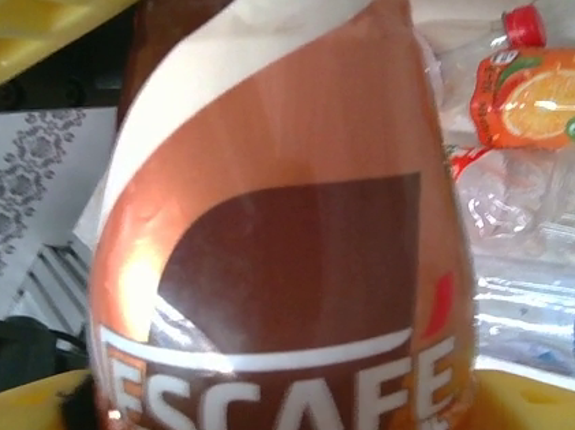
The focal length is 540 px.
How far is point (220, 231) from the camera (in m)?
0.061
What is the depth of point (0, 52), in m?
0.070
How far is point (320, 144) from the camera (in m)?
0.061
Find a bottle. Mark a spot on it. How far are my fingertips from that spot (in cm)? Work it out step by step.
Where the fingertips would meet: pixel (286, 397), depth ≈ 9.3 cm
Bottle: pixel (284, 284), depth ≈ 6.1 cm
Forward = object depth - fingertip depth = 6.1 - 9.3 = -3.2 cm
Right of the fingertips ≈ 0.0 cm
Down from the fingertips ≈ -2.5 cm
Distance = sqrt(forward^2 + right^2 + down^2) = sqrt((-3.2)^2 + 0.0^2 + (-2.5)^2) = 4.1 cm
